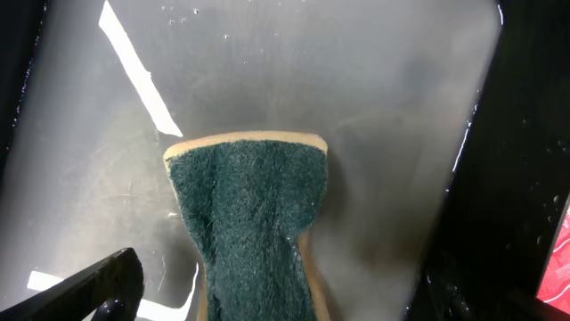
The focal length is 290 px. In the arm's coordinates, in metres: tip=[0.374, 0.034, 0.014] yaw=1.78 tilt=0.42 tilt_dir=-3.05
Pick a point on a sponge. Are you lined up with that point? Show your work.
Sponge: pixel (249, 222)
Spot straight below the gripper: (282, 263)
Error right in the picture ≈ -0.010 m
Error up in the picture ≈ 0.015 m
Picture right, in the arm's axes = (cos(yaw), sin(yaw)) = (cos(1.78), sin(1.78)) = (-0.208, 0.978)
Picture up, in the arm's axes = (-sin(yaw), cos(yaw)) = (-0.978, -0.208)
Move = error right * picture right + error up * picture up = -0.010 * (-0.208, 0.978) + 0.015 * (-0.978, -0.208) = (-0.013, -0.013) m
Target = tip + move = (0.374, 0.034) + (-0.013, -0.013) = (0.361, 0.021) m
Length of the move = sqrt((-0.013)^2 + (-0.013)^2) = 0.018 m
Lined up (within 0.02 m)? 0.018 < 0.02, so yes
